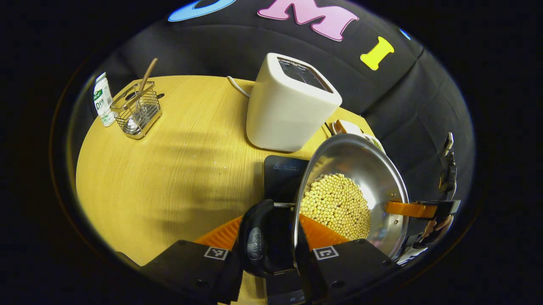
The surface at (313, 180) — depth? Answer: 0.204 m
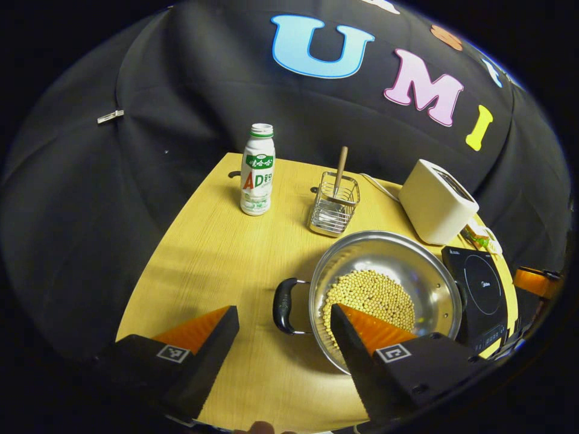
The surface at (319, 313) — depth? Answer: 0.244 m
